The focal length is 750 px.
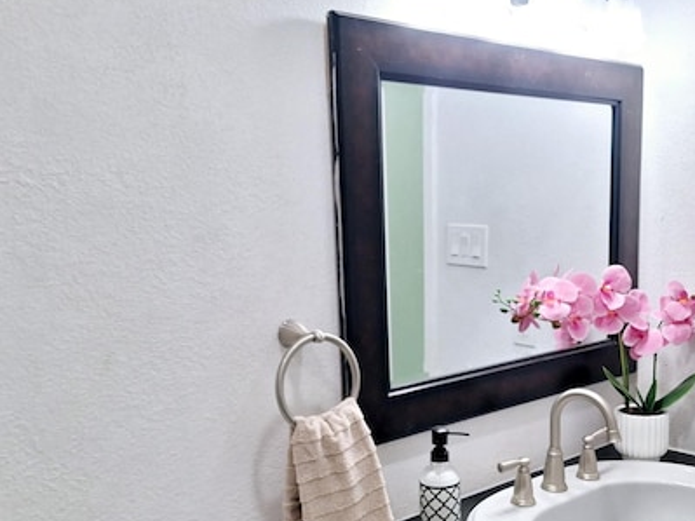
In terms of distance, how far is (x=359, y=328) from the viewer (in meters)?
1.22

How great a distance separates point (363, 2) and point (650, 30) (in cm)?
75

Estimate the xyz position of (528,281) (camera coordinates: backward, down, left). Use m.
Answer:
(-1.51, 0.04, -0.37)

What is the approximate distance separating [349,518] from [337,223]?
448 millimetres

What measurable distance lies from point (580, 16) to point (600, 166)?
0.32 meters

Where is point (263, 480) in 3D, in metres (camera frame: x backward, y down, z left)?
(-1.12, 0.33, 0.12)

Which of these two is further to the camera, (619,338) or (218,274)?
(619,338)

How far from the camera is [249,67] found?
1108 millimetres

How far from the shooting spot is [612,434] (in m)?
1.26

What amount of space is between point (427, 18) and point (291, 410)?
700 millimetres

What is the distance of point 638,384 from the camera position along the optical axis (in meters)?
1.68

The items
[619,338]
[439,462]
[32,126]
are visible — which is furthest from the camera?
[619,338]

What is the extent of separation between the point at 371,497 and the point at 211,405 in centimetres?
27

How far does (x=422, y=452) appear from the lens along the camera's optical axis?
1313 millimetres

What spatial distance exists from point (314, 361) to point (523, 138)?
0.65 metres

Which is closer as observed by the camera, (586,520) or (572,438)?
(586,520)

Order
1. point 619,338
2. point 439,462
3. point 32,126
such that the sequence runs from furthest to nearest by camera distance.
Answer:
point 619,338 > point 439,462 > point 32,126

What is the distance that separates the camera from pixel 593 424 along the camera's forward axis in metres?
1.62

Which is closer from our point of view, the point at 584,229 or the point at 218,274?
the point at 218,274

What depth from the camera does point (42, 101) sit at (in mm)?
942

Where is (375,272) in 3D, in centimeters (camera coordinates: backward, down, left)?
(-124, 2, -5)

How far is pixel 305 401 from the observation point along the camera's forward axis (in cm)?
117

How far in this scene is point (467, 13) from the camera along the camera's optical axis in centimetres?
133
